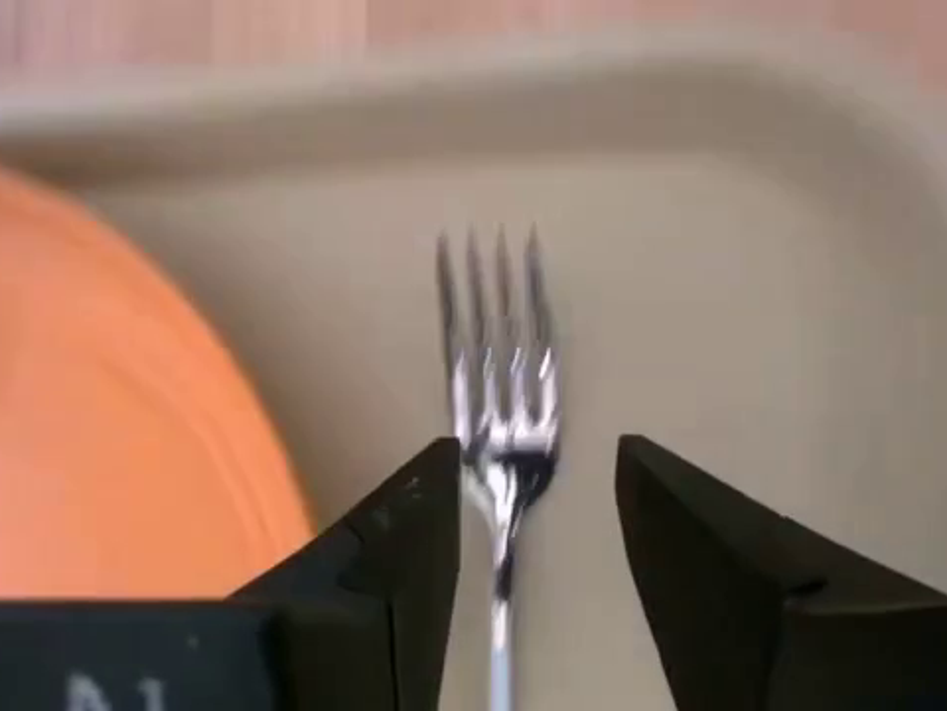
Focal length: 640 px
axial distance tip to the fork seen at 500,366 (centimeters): 4.9
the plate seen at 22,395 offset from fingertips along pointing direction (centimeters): 6.7
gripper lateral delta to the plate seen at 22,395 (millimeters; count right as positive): -139
